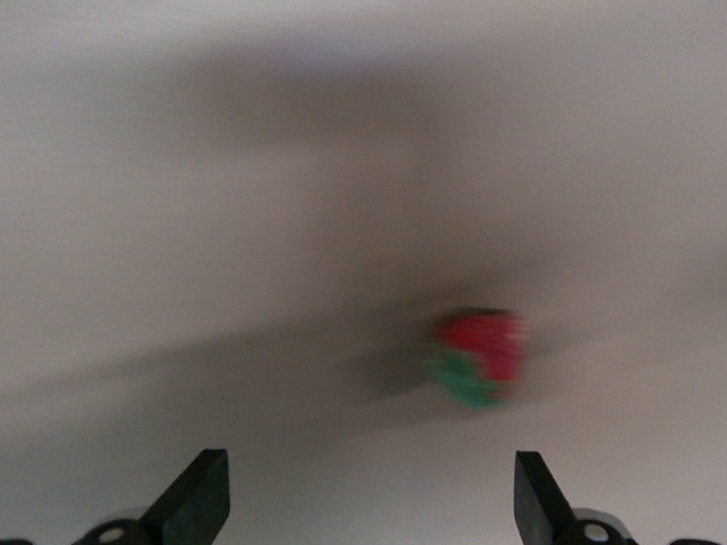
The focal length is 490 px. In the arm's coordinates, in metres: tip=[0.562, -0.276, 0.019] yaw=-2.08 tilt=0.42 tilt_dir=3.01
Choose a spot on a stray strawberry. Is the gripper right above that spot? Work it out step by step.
Stray strawberry: at (480, 356)
Where the gripper would land: (366, 411)
Offset right in the image ~ 0.042 m
Offset up in the image ~ 0.025 m
Image right, in the arm's axes = (cos(yaw), sin(yaw)) = (cos(-2.08), sin(-2.08)) = (-0.487, -0.873)
Image up, in the arm's axes = (-sin(yaw), cos(yaw)) = (0.873, -0.487)
Move = offset right * image right + offset up * image up = 0.042 * (-0.487, -0.873) + 0.025 * (0.873, -0.487) = (0.001, -0.049) m
Target = tip + move = (0.562, -0.276) + (0.001, -0.049) = (0.563, -0.325) m
Length of the move = sqrt(0.001**2 + (-0.049)**2) = 0.049 m
Lined up (within 0.02 m)? 0.049 >= 0.02, so no
